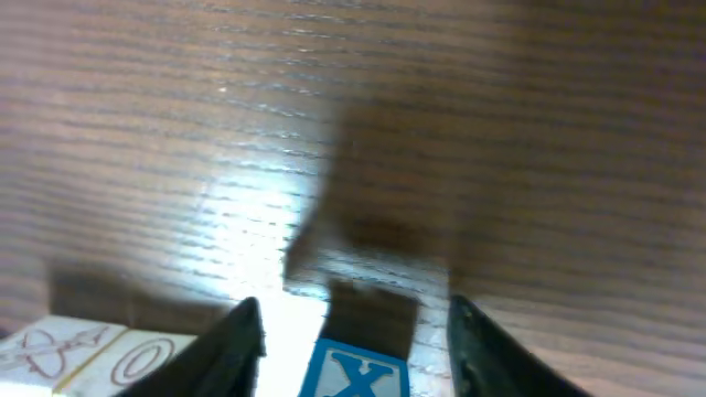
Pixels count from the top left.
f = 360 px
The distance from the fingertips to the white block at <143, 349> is 7 cm.
